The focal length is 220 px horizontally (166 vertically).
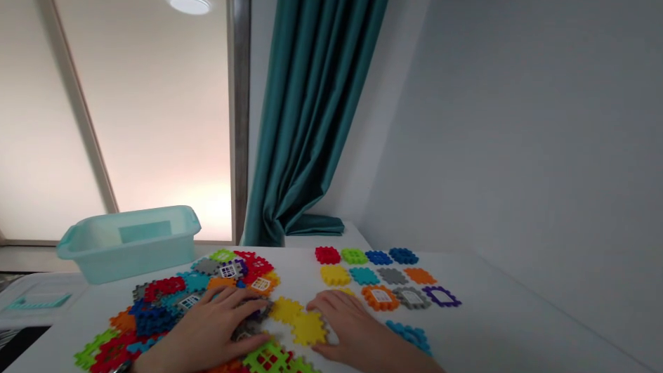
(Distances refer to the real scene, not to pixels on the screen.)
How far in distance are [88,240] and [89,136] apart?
0.934 m

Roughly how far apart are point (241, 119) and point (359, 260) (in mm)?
865

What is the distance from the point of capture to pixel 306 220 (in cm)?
117.4

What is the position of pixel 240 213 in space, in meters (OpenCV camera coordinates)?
(-0.502, 0.204, 1.140)

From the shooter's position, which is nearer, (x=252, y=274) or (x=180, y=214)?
(x=252, y=274)

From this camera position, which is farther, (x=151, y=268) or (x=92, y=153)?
(x=92, y=153)

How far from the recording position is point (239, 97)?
34.30 inches

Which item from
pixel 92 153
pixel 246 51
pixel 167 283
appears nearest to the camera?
pixel 167 283

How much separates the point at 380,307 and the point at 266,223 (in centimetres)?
81.5

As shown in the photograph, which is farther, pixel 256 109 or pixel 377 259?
pixel 256 109

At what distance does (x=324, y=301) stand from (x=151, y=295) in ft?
1.035

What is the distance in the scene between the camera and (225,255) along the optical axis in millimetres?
504

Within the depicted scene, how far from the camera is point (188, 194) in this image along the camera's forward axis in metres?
1.157

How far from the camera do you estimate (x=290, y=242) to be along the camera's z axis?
1066 millimetres

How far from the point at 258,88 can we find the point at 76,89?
81.4 centimetres

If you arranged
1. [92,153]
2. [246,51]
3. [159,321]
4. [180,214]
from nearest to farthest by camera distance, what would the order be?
[159,321] → [180,214] → [246,51] → [92,153]

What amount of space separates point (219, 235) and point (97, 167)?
908mm

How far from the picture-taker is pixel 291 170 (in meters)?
0.992

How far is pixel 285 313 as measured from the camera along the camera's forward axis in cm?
39.1

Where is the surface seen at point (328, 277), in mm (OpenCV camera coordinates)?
(-10, 256, 488)

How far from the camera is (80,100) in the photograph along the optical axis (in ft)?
2.371

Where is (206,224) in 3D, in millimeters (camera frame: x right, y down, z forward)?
(-811, 335, 1301)

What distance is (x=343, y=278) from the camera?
1.608 ft
